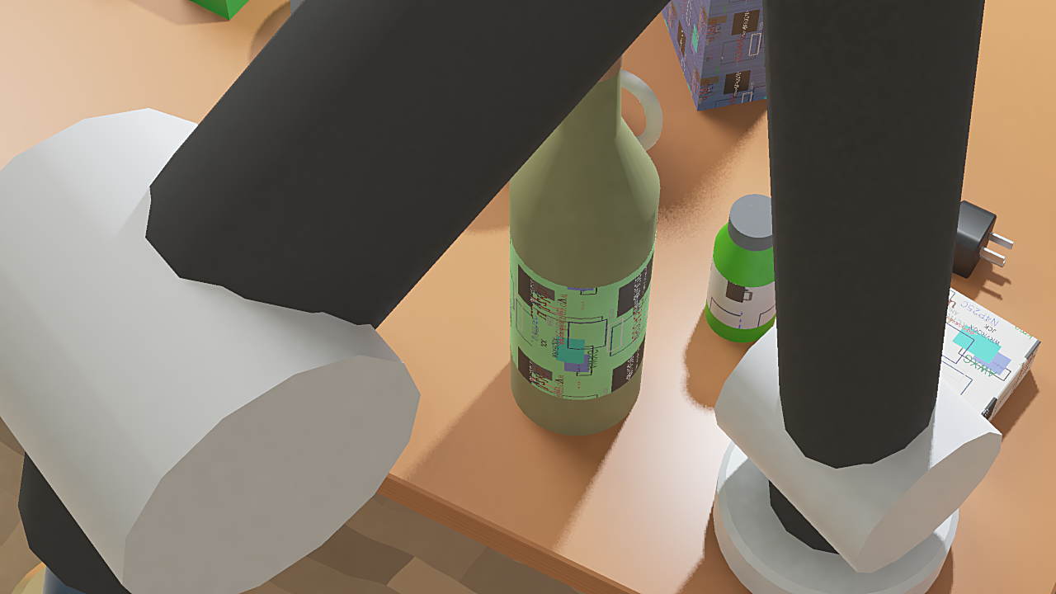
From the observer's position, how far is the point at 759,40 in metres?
1.23

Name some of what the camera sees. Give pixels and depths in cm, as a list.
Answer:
- plug [976, 239]: 117.1 cm

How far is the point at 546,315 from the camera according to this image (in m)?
1.04

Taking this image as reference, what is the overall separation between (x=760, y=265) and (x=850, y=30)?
0.47 meters

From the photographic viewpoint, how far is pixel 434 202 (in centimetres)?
54.0

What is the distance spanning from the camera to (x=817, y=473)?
3.228ft

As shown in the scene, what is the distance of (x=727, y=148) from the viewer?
125.5 centimetres

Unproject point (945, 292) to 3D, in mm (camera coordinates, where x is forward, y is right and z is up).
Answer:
(859, 180, 2)

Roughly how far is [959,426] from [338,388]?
1.658 ft

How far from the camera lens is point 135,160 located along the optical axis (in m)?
0.56

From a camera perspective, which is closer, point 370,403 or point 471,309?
point 370,403

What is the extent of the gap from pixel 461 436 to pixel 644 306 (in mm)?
144

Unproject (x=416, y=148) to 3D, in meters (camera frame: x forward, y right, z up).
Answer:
(0.529, -0.030, 0.039)

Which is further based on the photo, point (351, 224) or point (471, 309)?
point (471, 309)

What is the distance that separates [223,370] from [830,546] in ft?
1.94

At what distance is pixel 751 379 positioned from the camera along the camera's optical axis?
1.00 metres

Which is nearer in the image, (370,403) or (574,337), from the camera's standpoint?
(370,403)

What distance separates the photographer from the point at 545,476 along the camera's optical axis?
3.687 feet
